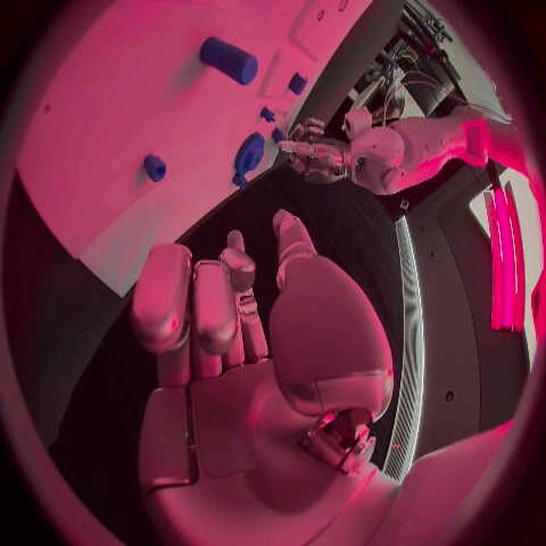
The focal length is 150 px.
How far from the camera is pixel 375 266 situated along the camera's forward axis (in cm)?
116.8

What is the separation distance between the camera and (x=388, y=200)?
6.580 feet

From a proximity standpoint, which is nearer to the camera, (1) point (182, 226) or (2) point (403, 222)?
(1) point (182, 226)

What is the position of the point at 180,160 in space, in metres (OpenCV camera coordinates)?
(-0.084, -0.084, 0.114)

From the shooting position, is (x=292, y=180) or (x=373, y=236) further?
(x=373, y=236)

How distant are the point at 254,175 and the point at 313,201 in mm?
823

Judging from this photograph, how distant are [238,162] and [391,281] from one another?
1685 mm

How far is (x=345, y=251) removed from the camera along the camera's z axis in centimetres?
100.1

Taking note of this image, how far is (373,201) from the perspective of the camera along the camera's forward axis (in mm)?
1771

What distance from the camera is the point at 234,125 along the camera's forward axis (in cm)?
14.7

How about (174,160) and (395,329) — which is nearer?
(174,160)

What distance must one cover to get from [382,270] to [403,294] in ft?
1.752

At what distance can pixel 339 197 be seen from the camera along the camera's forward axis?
1.256m

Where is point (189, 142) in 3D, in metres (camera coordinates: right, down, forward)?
(-0.072, -0.095, 0.108)

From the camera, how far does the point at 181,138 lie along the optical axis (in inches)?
3.78

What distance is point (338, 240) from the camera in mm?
1005

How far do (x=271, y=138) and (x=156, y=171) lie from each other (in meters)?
0.244

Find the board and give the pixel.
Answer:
(126, 126)
